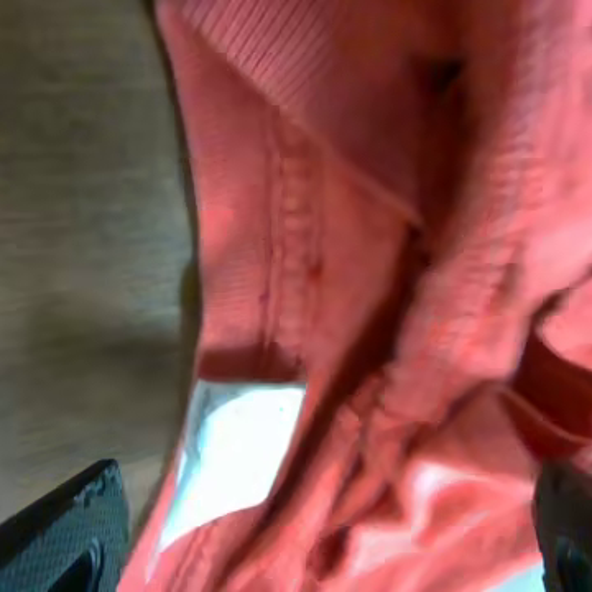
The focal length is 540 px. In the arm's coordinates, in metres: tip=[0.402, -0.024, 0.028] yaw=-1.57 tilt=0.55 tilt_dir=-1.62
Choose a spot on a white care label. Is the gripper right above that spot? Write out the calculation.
White care label: at (242, 413)
Going straight down, the gripper lands at: (272, 412)
Error right in the picture ~ -0.007 m
Error up in the picture ~ 0.002 m
Picture right, in the arm's axes = (cos(yaw), sin(yaw)) = (cos(-1.57), sin(-1.57)) = (0.001, -1.000)
Picture up, in the arm's axes = (-sin(yaw), cos(yaw)) = (1.000, 0.001)
Move = error right * picture right + error up * picture up = -0.007 * (0.001, -1.000) + 0.002 * (1.000, 0.001) = (0.002, 0.007) m
Target = tip + move = (0.402, -0.024) + (0.002, 0.007) = (0.404, -0.017) m
Distance to move = sqrt(0.002**2 + 0.007**2) = 0.007 m
Lined up (within 0.02 m)? 0.007 < 0.02, so yes
